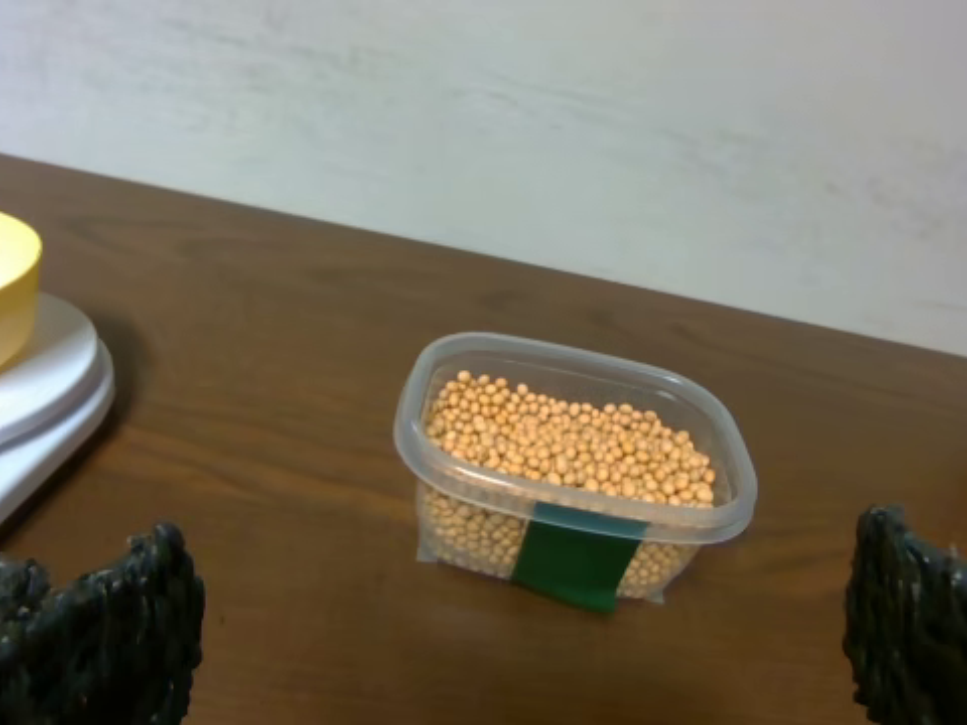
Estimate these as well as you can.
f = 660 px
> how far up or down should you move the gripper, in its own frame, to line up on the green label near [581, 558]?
Go 4.7 inches down.
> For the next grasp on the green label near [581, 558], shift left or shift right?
Pretty sure it's right.
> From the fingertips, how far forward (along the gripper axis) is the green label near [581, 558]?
Estimated 5.6 inches.
